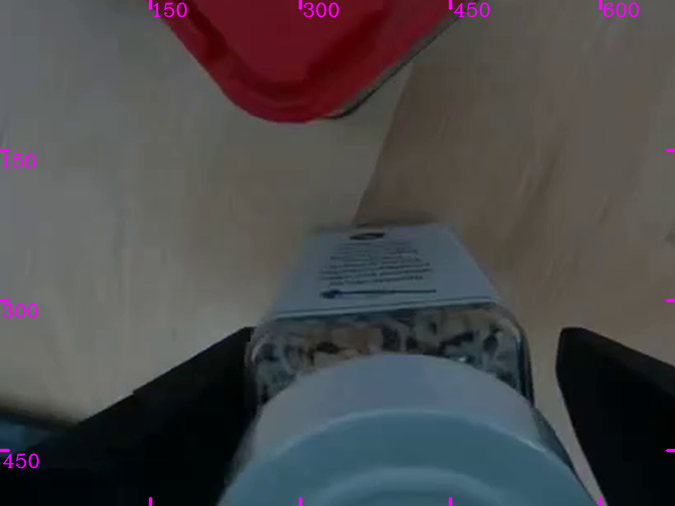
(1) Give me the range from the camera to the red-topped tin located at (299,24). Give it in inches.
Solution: The camera is 2.7 in from the red-topped tin located at (299,24).
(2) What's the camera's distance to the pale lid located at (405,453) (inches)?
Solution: 2.1 in, roughly.
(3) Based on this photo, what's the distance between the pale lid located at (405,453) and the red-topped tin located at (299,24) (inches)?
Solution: They're about 2.1 in apart.
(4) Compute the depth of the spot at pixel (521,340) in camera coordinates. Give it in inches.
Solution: 3.1 in, roughly.
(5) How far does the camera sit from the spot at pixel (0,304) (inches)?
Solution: Somewhere near 6.6 in.
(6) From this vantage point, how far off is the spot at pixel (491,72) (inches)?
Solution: The camera is 5.7 in from the spot at pixel (491,72).
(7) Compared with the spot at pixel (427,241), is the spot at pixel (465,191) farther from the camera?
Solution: yes
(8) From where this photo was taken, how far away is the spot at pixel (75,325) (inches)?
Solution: 6.6 in from the camera.
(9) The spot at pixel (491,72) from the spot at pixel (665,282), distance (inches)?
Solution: Estimated: 3.2 in.
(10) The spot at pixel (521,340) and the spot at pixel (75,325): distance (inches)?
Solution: 5.5 in or so.
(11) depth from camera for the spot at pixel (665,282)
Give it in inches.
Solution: The depth is 6.1 in.
